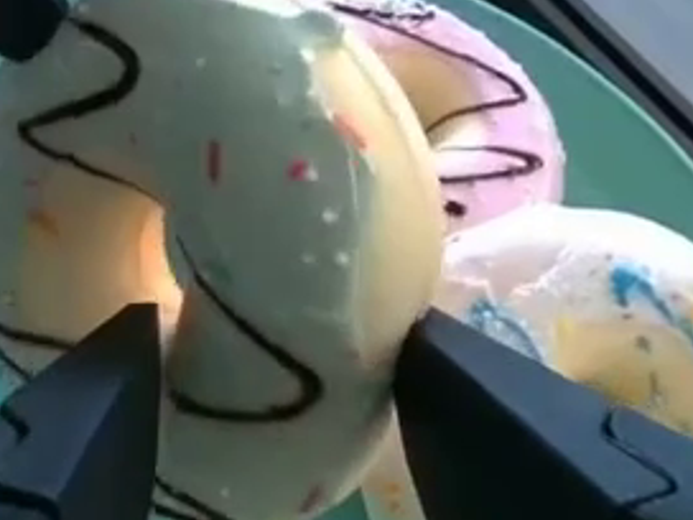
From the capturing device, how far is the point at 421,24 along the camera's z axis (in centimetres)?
20.2

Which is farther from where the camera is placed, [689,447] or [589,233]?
[589,233]

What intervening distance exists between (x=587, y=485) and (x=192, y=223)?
2.09 inches

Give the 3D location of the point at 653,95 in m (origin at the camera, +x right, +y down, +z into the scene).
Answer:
(0.088, -0.048, 0.255)

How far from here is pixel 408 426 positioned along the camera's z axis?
0.10m

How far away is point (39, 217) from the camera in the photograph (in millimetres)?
109

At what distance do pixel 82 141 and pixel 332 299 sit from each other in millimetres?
40

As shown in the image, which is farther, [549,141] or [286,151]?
[549,141]

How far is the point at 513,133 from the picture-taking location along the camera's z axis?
19.2 centimetres

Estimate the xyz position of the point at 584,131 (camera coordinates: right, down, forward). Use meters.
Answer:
(0.059, -0.033, 0.221)

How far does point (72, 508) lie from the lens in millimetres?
62

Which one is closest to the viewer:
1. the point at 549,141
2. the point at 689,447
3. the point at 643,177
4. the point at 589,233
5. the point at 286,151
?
the point at 689,447

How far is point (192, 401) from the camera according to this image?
103mm

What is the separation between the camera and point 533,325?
5.81 inches

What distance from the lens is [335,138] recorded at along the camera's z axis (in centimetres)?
9.4

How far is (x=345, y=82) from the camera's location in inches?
3.81

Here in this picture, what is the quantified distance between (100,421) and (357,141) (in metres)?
0.04

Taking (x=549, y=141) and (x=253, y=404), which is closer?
(x=253, y=404)

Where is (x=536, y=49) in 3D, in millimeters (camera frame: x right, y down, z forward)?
(50, -57, 229)

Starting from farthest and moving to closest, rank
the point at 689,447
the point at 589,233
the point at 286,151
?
1. the point at 589,233
2. the point at 286,151
3. the point at 689,447

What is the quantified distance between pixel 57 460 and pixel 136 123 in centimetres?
4.9

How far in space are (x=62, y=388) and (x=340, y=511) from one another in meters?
0.10
